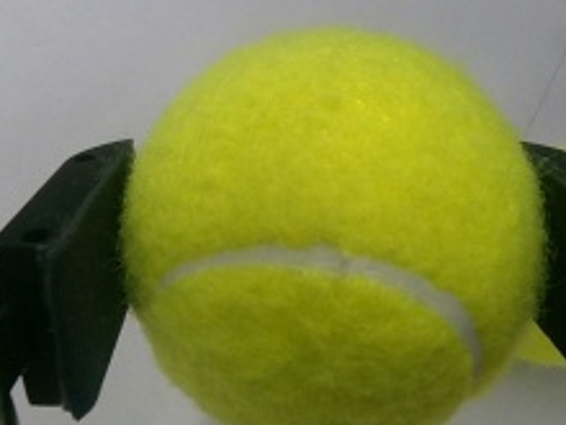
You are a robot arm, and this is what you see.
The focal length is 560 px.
Prompt: From where this photo was taken, how far away is pixel column 55, row 256 in cm? Return JSON.
Response: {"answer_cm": 7.5}

Prompt: Guess how far pixel column 441, row 127 is from the lens. Answer in cm. Return JSON.
Response: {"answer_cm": 7.8}

Prompt: If I drew a straight line from pixel column 400, row 197 to pixel column 441, row 127, how long would it be in cm? Return JSON.
Response: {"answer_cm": 1.3}

Prompt: Guess how far pixel column 400, row 197 is from the lens. Answer in cm. Return JSON.
Response: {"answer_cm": 7.2}

